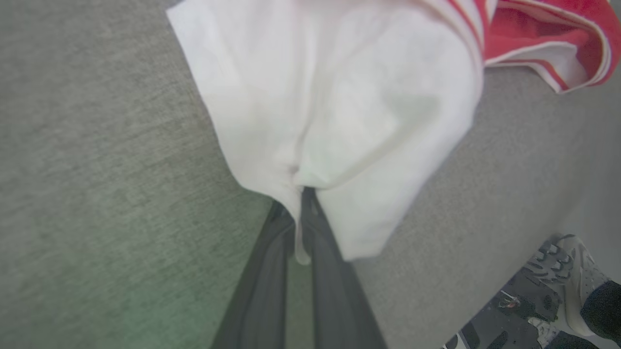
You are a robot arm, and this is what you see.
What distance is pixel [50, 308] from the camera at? 2.9 inches
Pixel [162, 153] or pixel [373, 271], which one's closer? pixel [162, 153]
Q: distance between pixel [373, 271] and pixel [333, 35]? 4.2 inches
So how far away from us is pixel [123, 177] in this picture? 3.2 inches
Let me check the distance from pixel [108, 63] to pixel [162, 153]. 1.5 inches
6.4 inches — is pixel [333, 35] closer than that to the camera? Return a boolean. true
